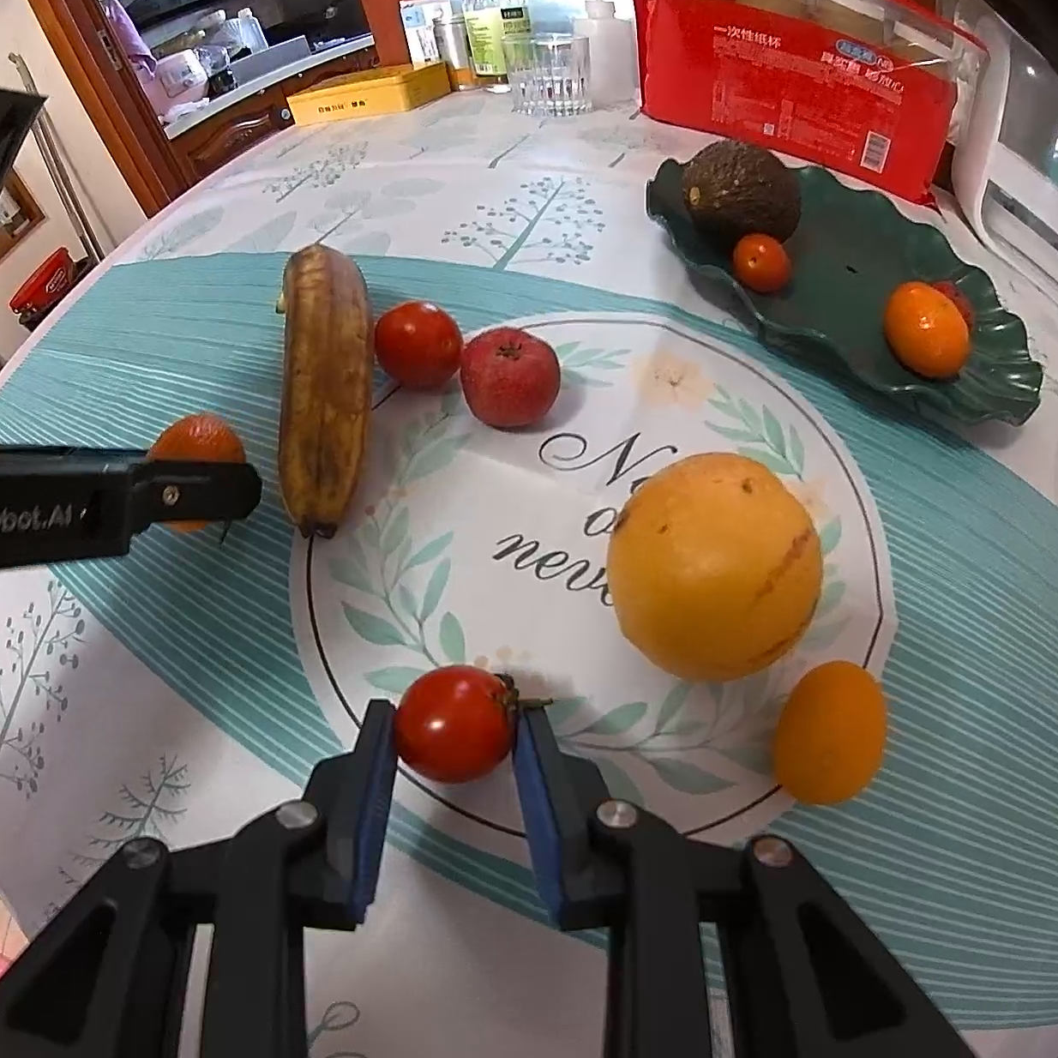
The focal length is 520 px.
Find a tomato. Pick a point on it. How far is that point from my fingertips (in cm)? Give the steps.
Where the fingertips would meet: pixel (458, 722), depth ≈ 12.9 cm
Tomato: pixel (453, 734), depth ≈ 10.8 cm
Forward = object depth − fingertip depth = 10.8 − 12.9 = -2.1 cm
Right of the fingertips ≈ -0.1 cm
Down from the fingertips ≈ -0.3 cm
Straight-line distance = √(forward² + right² + down²) = √((-2.1)² + (-0.1)² + (-0.3)²) = 2.1 cm
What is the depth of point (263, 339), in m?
0.229
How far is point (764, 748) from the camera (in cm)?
11.9
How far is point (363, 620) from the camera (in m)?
0.156
